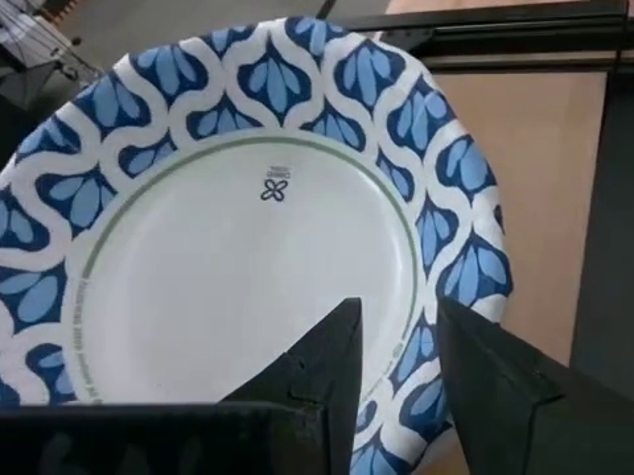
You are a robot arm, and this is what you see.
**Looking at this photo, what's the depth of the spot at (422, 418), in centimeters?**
The camera is 10.2 cm from the spot at (422, 418).

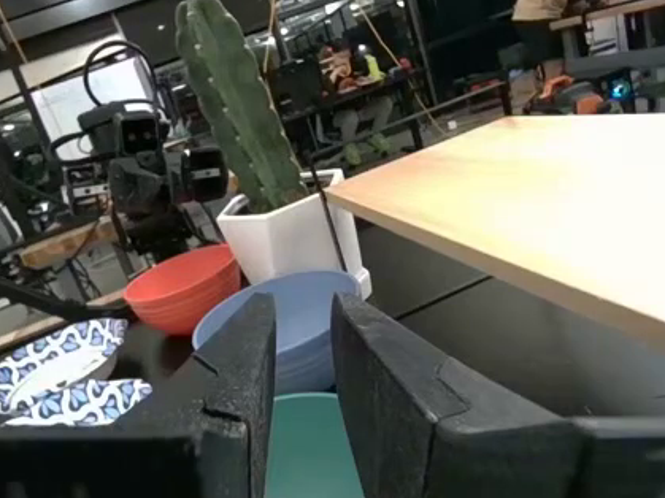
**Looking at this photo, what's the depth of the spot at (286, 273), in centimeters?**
The camera is 51.3 cm from the spot at (286, 273).

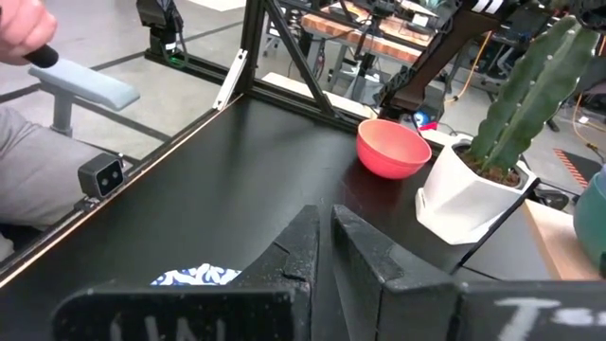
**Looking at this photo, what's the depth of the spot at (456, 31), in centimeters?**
The camera is 49.6 cm from the spot at (456, 31).

